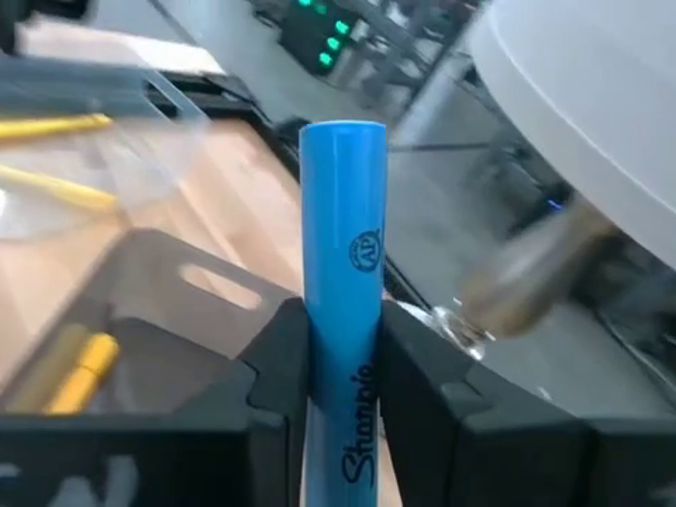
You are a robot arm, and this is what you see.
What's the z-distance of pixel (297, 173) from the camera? approx. 56.8 cm
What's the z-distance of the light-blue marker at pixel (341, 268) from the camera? approx. 9.0 cm
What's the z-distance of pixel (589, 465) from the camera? approx. 3.8 cm
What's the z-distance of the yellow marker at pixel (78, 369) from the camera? approx. 26.0 cm
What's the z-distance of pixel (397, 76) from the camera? approx. 332.3 cm
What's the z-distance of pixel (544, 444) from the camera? approx. 4.3 cm
